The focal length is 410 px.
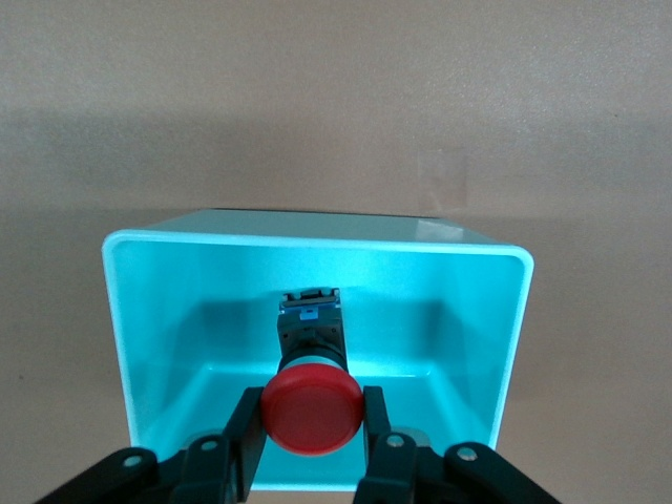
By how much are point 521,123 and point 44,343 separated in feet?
0.89

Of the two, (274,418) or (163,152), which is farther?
(163,152)

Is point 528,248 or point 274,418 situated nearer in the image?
point 274,418

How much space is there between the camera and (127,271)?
5.51 inches

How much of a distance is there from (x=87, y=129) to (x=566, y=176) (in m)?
0.23

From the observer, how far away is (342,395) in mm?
142

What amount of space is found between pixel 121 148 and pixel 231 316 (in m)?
0.10

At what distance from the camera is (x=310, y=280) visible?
21.2cm

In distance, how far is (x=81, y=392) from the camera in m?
0.23

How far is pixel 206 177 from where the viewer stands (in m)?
0.19

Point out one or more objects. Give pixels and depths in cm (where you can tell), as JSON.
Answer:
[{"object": "cyan bin", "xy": [315, 252]}, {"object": "red button", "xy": [313, 408], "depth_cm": 14.3}]

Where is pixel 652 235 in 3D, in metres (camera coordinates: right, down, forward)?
(0.162, -0.011, 0.209)

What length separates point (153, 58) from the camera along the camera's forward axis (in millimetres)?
176

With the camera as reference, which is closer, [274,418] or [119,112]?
[274,418]

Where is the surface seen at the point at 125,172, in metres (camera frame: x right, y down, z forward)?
(-0.101, -0.040, 0.191)

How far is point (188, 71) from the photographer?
0.585ft

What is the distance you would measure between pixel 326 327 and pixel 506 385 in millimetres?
74

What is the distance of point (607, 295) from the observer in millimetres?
219
